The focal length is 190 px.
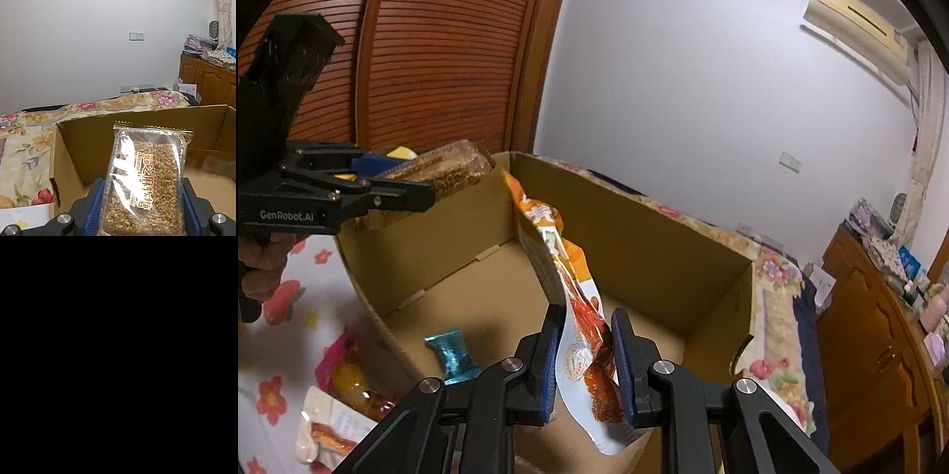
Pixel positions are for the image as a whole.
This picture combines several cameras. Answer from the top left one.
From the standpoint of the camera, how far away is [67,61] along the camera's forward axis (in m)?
1.816

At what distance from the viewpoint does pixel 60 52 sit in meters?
1.752

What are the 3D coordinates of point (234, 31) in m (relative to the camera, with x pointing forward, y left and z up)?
(1.627, -1.265, 1.029)

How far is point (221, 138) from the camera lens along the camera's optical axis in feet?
1.052

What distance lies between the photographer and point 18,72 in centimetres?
169.7

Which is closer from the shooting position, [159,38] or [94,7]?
[94,7]

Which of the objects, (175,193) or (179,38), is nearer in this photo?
(175,193)

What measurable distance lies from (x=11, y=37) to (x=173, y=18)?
176.5 centimetres

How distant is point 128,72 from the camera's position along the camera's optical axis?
2069 millimetres

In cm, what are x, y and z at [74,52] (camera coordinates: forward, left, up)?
(179.0, 45.5, 67.6)

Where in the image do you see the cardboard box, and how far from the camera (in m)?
[84, 152], 0.276 m

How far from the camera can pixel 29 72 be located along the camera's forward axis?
1735 mm

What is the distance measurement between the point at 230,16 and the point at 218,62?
668 millimetres

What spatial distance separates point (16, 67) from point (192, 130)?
6.186 feet

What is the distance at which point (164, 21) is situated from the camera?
6.139ft

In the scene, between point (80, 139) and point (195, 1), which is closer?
point (80, 139)

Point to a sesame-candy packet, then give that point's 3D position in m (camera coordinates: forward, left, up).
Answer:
(144, 185), at (0.100, -0.015, -0.038)

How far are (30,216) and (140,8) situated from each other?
80.26 inches

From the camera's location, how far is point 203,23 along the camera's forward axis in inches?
77.52
